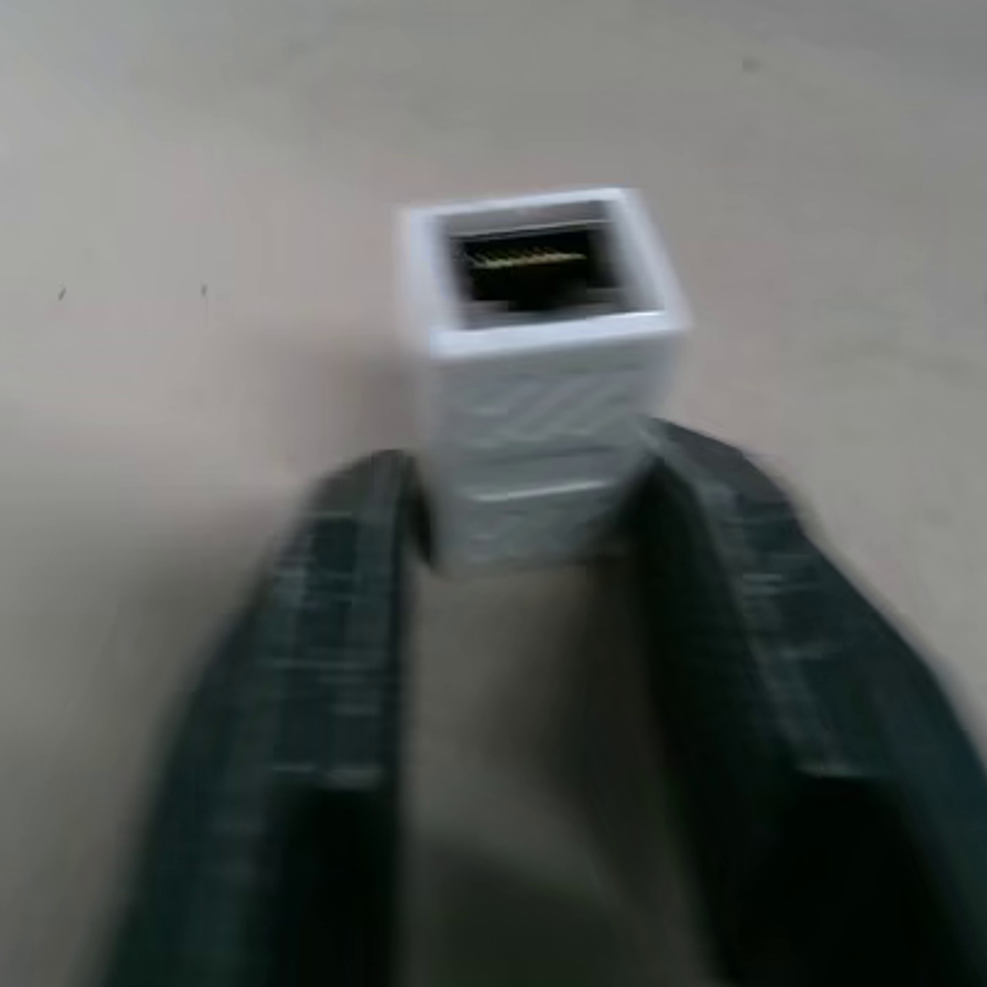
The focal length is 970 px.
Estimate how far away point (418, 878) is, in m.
0.077
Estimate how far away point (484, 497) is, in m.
0.095
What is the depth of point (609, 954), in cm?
7.4
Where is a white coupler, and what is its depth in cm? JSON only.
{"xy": [541, 377], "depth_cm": 8.5}
